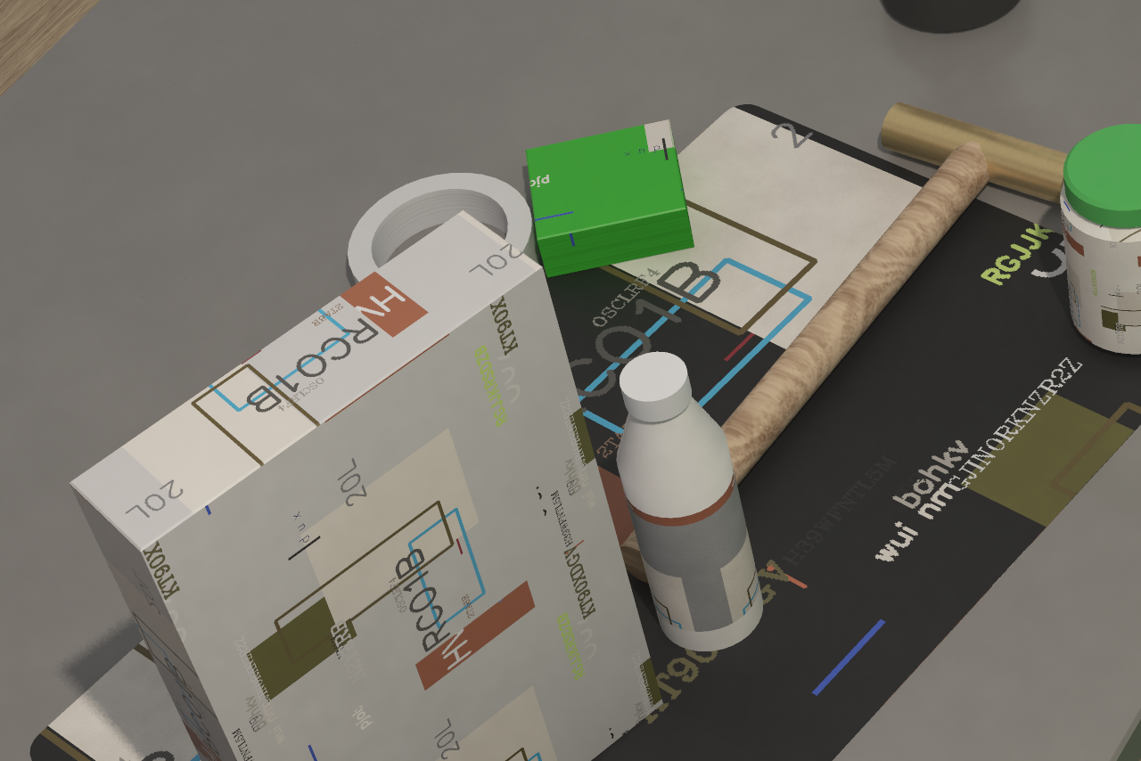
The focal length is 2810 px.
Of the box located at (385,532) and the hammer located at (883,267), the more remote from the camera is the hammer.
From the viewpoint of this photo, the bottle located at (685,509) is 1.25 m away.
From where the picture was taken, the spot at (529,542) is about 1.18 m away.
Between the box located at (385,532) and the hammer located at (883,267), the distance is 0.41 m.
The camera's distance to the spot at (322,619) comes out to 1.12 m.
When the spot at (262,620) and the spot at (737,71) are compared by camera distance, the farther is the spot at (737,71).
